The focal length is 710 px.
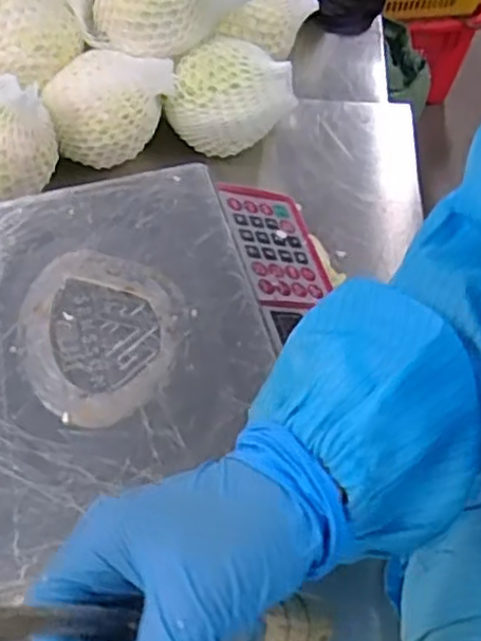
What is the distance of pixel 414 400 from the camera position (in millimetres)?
296

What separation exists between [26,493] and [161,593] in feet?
0.73

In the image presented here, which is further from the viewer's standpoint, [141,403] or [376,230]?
[376,230]

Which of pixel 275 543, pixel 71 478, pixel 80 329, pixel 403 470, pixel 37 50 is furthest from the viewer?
pixel 37 50

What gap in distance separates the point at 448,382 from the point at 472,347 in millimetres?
32

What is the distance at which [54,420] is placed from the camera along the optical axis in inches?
18.54

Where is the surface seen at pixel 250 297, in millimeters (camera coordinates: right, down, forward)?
(6, -17, 530)

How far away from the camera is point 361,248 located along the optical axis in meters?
0.70

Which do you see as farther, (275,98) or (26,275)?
(275,98)

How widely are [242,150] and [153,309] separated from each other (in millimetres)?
305

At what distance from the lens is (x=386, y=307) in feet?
1.09

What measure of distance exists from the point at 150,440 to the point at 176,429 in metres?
0.02

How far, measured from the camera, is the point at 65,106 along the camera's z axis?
660mm

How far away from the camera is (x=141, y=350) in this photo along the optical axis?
1.645 ft

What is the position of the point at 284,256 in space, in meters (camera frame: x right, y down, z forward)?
(0.038, -0.056, 0.625)

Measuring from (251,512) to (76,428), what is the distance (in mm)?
236

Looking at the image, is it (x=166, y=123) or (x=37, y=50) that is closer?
(x=37, y=50)

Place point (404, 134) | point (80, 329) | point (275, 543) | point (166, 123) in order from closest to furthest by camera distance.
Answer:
point (275, 543), point (80, 329), point (166, 123), point (404, 134)

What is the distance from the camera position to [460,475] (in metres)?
0.31

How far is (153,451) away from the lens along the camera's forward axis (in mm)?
461

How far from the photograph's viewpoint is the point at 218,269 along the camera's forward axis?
0.54 metres

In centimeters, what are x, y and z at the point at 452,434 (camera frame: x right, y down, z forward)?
(8.4, 4.4, 30.5)

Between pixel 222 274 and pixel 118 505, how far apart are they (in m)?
0.29
